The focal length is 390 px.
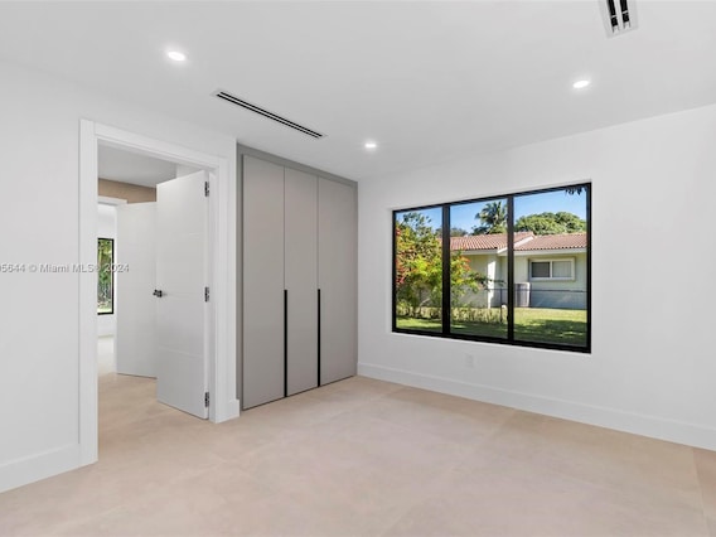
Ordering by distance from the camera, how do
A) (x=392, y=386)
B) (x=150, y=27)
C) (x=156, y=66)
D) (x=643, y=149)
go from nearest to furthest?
(x=150, y=27) < (x=156, y=66) < (x=643, y=149) < (x=392, y=386)

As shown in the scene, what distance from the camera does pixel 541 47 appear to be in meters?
2.19

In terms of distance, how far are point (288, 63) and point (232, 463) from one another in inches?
104

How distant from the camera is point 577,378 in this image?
3.46m

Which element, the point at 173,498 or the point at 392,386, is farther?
the point at 392,386

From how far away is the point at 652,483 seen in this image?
2.39m

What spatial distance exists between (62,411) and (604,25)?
155 inches

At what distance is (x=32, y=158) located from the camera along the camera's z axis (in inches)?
100

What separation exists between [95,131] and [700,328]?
465 cm

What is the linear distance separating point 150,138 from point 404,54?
206cm

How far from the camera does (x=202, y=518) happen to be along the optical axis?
83.4 inches

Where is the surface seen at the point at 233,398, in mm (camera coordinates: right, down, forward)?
(-1137, 1199, 3655)

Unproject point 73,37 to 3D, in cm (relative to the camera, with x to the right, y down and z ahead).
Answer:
(-154, -125, 218)

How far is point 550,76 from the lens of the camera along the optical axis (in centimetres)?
251

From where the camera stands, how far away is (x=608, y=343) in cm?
332

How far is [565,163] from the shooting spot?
357 centimetres

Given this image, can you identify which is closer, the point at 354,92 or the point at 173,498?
the point at 173,498

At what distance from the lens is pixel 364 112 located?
3101mm

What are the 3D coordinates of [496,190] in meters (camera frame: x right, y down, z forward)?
(1.44, -0.80, 4.03)

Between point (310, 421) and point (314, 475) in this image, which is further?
point (310, 421)

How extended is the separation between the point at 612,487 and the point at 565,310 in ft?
6.08

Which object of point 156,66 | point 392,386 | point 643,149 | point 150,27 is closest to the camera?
point 150,27

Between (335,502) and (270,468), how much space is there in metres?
0.61
